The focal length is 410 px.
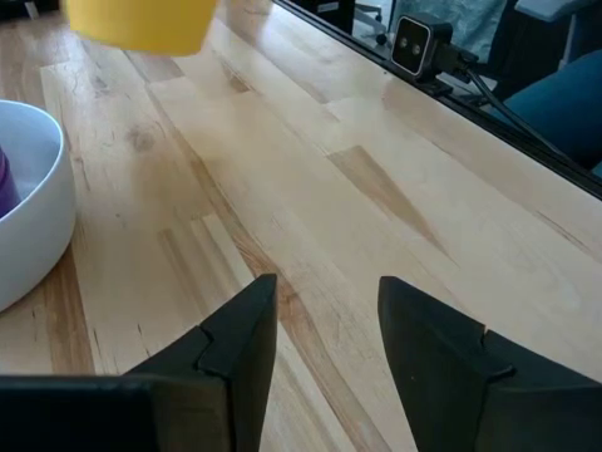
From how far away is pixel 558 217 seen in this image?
268 mm

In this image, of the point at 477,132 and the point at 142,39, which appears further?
the point at 477,132

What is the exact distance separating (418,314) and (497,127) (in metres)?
0.309

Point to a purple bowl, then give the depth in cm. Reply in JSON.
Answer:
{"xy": [1, 200], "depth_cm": 20.7}

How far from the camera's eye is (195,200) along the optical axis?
276 millimetres

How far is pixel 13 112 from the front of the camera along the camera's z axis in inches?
9.91

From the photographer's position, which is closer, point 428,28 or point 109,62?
point 428,28

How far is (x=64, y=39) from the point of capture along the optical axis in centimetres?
48.4

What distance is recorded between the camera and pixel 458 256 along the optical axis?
24.3 cm

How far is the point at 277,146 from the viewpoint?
324mm

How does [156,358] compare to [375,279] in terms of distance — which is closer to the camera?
[156,358]

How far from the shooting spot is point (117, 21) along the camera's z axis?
0.271 m

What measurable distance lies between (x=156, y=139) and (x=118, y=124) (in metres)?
0.046

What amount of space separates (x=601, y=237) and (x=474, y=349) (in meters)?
0.247

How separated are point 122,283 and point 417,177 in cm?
20.9

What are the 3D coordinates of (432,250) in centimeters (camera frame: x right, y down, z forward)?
(7.9, 1.5, 24.6)

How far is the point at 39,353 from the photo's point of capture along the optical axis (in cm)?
19.3

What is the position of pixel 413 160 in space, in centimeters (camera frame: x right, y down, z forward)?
(8.5, -5.0, 31.2)
